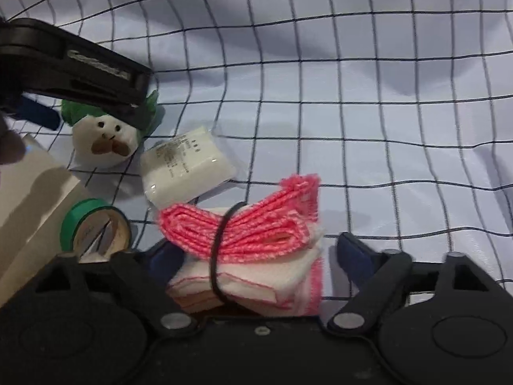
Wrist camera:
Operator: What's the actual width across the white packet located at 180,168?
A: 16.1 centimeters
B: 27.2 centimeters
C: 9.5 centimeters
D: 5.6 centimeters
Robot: D
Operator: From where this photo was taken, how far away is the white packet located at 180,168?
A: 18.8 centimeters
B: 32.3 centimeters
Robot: A
